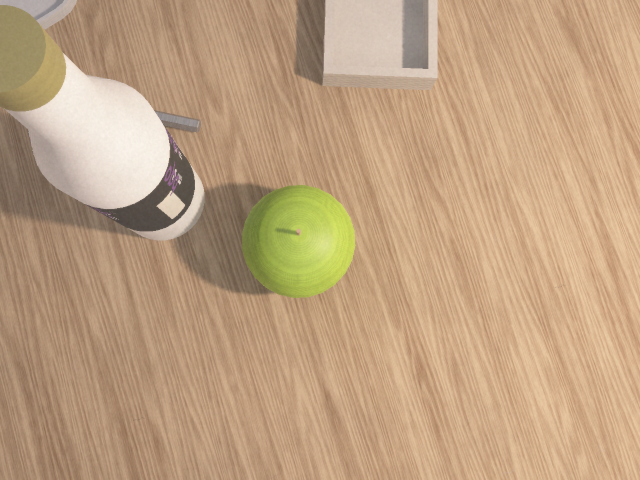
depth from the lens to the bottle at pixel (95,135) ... 245 millimeters.
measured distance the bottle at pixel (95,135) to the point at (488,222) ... 281 millimeters.
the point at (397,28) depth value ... 441 millimeters.
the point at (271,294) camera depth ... 413 millimeters.
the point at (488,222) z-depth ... 426 millimeters.
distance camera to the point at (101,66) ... 432 millimeters.
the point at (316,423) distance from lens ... 402 millimeters.
